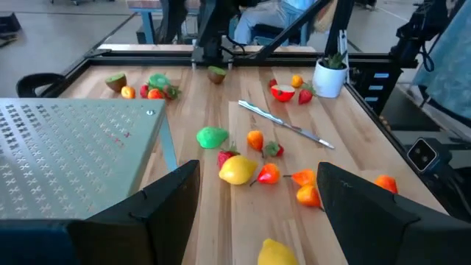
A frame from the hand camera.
Question: moving the gripper 20 cm forward: do the fingertips end up past the silver knife at (x=303, y=132)? Reply YES or NO.
Answer: NO

Question: In the frame, is the silver knife at (x=303, y=132) left or right of the gripper jaws?
Answer: right

Question: Could the fingertips reach the yellow lemon at (x=239, y=166) by traveling at most 43 cm in a straight line? Reply YES or NO.
Answer: YES

